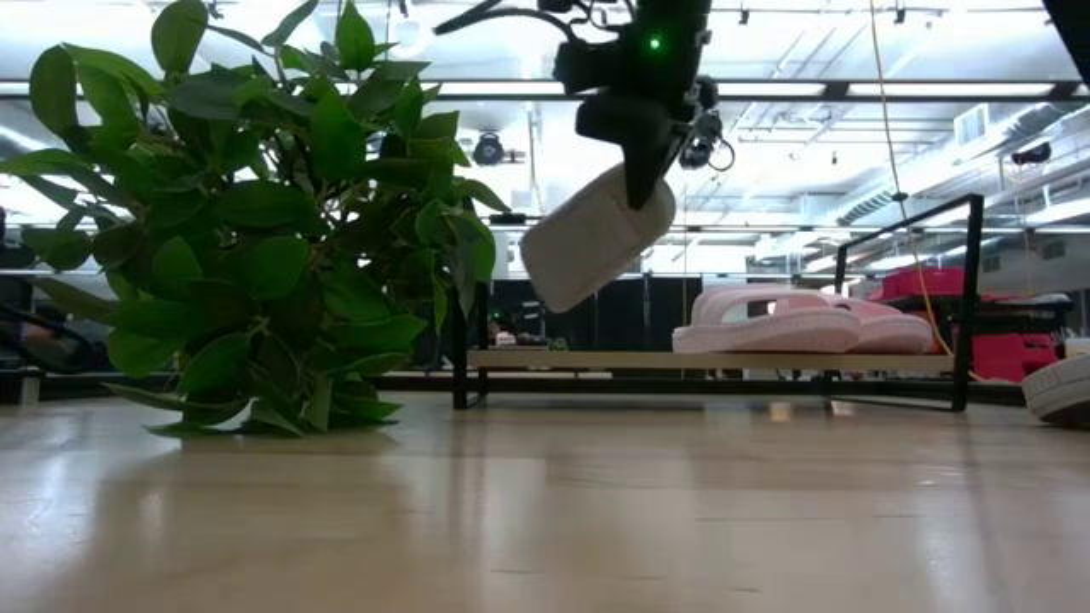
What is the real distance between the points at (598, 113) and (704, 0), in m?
0.11
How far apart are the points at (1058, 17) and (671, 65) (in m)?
0.28
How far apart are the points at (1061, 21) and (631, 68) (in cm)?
31.0
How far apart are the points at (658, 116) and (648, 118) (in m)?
0.01
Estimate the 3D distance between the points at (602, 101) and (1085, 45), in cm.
34.6
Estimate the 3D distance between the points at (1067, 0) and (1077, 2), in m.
0.007
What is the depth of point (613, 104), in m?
0.38
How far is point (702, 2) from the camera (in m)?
0.40
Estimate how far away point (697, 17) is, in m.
0.40
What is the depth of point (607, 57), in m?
0.43
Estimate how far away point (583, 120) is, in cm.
39.3
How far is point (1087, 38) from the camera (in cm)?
39.0
